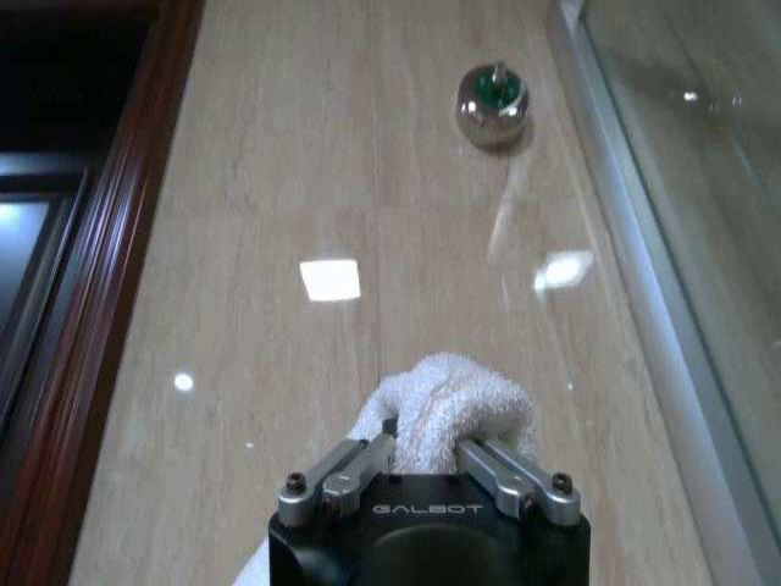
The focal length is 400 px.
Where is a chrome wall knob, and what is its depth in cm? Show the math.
Pixel: (492, 104)
Edges: (457, 105), (527, 105)
Apparent size = 527 - 457 = 70 px
Real size ≈ 8.1 cm
Depth = focal length · real size / apparent size = 400 · 8.1 / 70 = 46.3 cm
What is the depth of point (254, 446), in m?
0.325
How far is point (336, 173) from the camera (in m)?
0.441
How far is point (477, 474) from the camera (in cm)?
14.7
